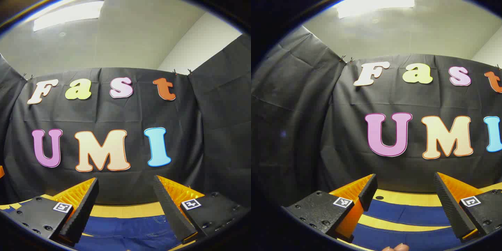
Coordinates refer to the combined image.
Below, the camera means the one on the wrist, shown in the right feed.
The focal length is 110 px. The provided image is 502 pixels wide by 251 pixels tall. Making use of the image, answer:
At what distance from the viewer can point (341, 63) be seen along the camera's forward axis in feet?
3.356

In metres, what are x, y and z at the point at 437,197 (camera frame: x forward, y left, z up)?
(0.498, -0.356, -0.544)

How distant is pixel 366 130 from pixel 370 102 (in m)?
0.237

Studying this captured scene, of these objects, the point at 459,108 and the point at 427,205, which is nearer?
the point at 427,205

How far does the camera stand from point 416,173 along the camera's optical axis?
0.618 m

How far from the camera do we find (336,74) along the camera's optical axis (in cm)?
98.6

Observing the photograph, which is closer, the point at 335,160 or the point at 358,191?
the point at 358,191

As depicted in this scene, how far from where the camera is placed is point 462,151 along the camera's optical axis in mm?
527

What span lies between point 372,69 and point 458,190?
41.08 inches

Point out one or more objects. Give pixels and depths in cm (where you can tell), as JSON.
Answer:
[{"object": "light panel", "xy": [374, 7]}, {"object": "blue jeans", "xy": [406, 214]}, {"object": "yellow table", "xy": [409, 199], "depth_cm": 55.8}]

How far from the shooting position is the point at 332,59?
0.908m

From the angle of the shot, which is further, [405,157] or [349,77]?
[349,77]

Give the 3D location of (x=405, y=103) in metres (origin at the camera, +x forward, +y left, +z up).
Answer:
(0.715, -0.190, 0.173)

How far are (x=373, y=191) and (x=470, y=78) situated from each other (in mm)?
1053

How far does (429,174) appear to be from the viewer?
1.917 ft

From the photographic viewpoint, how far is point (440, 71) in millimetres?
702

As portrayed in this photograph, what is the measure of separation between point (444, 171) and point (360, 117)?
27.99 inches

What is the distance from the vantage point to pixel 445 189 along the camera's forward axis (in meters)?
0.078
